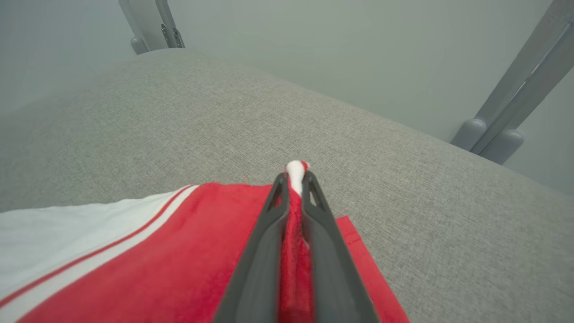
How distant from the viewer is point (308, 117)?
0.778 feet

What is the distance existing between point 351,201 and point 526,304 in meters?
0.111

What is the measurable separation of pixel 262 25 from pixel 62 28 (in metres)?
0.560

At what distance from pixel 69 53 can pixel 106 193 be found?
0.739 metres

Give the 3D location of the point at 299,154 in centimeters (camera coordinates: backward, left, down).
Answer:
(-19.4, -1.1, -0.5)

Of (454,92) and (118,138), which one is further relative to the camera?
(454,92)

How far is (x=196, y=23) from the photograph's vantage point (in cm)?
72.1

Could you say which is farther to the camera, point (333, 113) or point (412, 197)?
point (333, 113)

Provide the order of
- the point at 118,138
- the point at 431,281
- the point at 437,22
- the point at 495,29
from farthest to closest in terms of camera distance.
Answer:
the point at 437,22, the point at 495,29, the point at 118,138, the point at 431,281

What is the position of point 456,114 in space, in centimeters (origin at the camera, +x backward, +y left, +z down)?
(-43.3, -33.8, -9.2)

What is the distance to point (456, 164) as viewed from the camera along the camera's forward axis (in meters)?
0.196

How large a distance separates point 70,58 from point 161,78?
591mm

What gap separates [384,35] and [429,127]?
219 mm

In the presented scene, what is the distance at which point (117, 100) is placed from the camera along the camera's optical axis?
264 mm

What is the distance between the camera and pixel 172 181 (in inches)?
6.94

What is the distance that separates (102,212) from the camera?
0.158m

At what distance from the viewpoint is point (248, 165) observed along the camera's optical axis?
18.4 cm

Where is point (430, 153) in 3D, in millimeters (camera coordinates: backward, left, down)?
(-206, -135, -7)

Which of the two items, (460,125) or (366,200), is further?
(460,125)

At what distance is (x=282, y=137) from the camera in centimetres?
21.0

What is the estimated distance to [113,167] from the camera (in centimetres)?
18.8

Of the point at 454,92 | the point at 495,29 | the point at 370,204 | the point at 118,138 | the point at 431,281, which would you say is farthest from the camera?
the point at 454,92

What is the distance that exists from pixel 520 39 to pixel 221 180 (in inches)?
18.45
